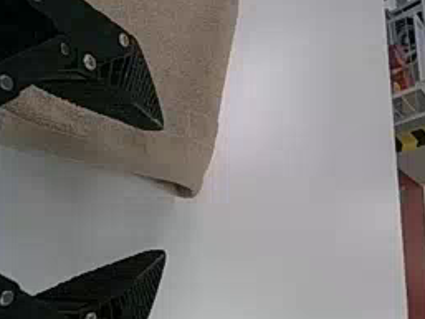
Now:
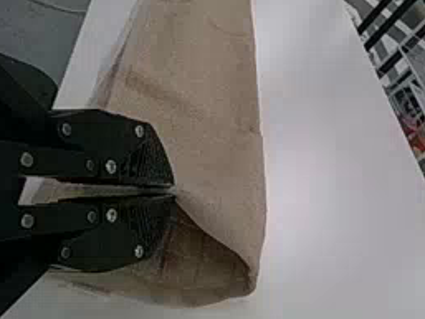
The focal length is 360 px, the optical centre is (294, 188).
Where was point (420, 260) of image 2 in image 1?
[361, 184]
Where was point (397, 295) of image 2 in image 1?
[328, 208]
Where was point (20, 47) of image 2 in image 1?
out of view
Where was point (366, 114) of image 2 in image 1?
[357, 24]
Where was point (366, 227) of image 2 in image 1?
[319, 137]
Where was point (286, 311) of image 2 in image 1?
[213, 191]
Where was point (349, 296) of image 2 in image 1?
[281, 196]
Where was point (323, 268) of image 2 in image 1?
[263, 162]
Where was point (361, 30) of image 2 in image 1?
out of view
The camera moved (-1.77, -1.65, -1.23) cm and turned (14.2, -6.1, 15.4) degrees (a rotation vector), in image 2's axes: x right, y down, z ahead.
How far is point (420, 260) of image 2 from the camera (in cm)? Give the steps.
Same point in image 1: (361, 184)
Lens distortion: small
Corrected for the turn = (361, 184) rotated by (-14.2, 6.1, -15.4) degrees = (412, 251)
Shift in y = 251 - 260 = -9 px, too small to triangulate
Estimated depth ≈ 51.9 cm
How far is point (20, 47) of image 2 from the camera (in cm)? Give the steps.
Same point in image 1: out of view, so can't triangulate
Estimated depth ≈ 153.7 cm
